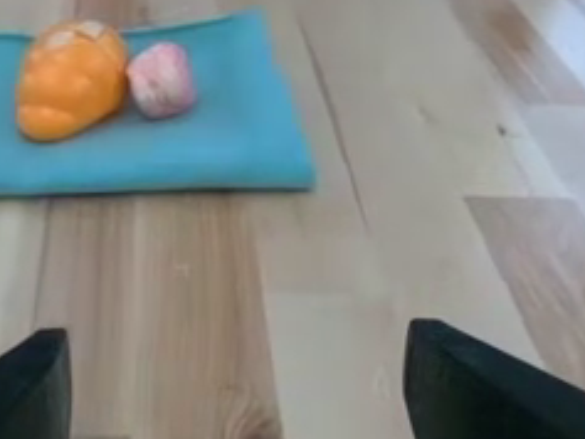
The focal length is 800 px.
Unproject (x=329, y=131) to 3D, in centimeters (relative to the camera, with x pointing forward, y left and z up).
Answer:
(36.6, -1.5, 3.9)

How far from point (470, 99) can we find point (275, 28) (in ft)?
0.366

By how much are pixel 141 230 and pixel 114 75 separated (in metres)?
0.074

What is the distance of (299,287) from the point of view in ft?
0.935

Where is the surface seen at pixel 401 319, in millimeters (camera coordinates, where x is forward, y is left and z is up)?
(280, -35, -34)

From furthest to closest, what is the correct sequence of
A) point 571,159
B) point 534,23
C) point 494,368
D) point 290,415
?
point 534,23, point 571,159, point 290,415, point 494,368

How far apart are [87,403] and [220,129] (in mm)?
141

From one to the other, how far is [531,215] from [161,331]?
0.162 metres

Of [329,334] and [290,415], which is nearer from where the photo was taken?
[290,415]

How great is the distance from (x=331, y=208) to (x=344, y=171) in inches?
1.07

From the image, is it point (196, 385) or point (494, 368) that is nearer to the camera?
point (494, 368)

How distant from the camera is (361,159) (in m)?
0.354

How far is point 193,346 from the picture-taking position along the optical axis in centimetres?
25.5

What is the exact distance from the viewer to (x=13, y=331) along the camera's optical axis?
24.8 centimetres

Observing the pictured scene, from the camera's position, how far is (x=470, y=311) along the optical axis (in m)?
0.288

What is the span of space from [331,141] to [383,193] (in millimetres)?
40

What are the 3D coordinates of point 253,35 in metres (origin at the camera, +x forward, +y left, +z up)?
(0.381, 0.020, 0.087)

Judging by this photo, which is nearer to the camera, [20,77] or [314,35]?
[20,77]

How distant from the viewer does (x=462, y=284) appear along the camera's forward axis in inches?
11.77

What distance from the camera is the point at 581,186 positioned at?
0.359 metres

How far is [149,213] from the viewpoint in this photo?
0.999ft

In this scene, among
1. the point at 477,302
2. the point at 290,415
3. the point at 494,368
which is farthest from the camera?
the point at 477,302

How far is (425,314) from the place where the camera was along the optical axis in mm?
283
